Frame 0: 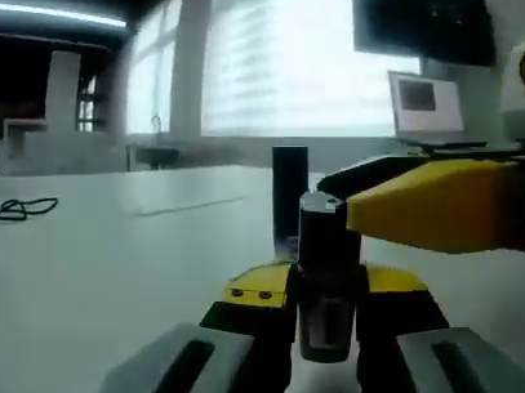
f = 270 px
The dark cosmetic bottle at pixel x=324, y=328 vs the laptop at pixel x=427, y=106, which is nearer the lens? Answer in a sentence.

The dark cosmetic bottle is closer to the camera.

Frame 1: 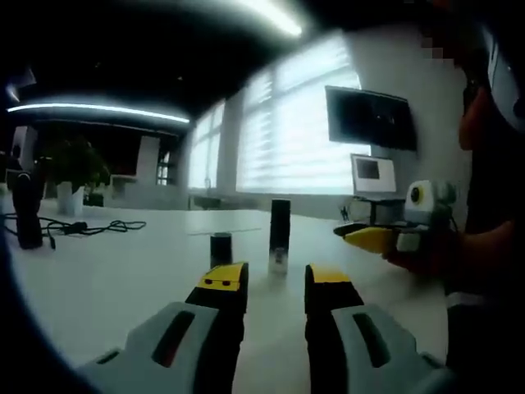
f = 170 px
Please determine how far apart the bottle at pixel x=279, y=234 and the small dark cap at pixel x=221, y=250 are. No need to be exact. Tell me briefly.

11 cm

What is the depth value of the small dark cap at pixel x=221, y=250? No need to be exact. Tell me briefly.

About 18 cm from the camera.

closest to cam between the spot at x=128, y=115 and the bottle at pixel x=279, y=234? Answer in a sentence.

I'd say the bottle at pixel x=279, y=234.

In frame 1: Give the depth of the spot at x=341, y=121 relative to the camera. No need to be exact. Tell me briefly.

Maybe 90 cm.

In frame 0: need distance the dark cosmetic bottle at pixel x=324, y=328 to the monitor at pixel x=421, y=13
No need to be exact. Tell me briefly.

Around 108 cm, point to point.

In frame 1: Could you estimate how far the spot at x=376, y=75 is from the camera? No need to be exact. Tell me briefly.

Maybe 100 cm.

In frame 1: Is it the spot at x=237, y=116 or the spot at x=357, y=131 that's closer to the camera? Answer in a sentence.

Pretty sure it's the spot at x=357, y=131.

